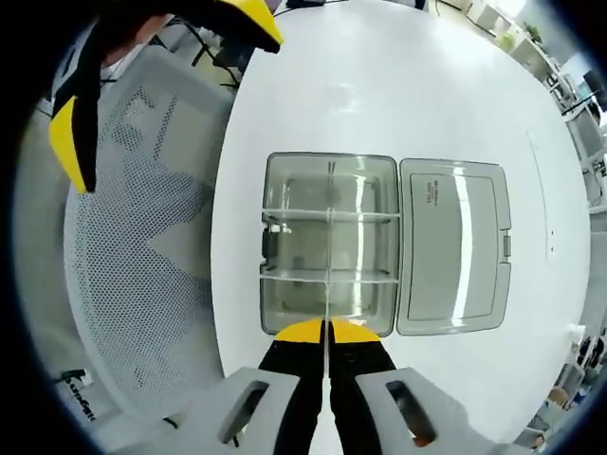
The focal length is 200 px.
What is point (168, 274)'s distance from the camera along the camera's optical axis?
183 mm

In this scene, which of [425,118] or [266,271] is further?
[425,118]

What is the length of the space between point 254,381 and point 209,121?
0.291 m

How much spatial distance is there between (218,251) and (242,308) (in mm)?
71

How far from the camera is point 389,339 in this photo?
0.644 ft

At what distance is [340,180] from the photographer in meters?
0.210

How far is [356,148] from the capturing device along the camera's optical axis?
0.703ft

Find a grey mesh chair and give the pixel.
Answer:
(143, 245)

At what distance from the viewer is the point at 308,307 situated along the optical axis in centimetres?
20.0

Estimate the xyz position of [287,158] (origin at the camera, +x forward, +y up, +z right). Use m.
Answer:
(0.172, 0.066, -0.029)

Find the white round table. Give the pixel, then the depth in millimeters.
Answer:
(399,86), 221 millimeters

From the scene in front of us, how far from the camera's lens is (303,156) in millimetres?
170

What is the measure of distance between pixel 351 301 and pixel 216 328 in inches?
6.64

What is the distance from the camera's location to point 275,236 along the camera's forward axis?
0.182 metres

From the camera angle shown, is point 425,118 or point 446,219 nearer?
point 446,219

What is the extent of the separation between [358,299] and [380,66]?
33.5 cm

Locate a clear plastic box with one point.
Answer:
(285, 245)

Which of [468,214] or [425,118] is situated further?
[425,118]

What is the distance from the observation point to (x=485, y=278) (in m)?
0.138

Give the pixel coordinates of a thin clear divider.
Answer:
[328, 285]

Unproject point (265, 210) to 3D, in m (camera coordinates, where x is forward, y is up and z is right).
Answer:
(0.157, 0.016, -0.044)
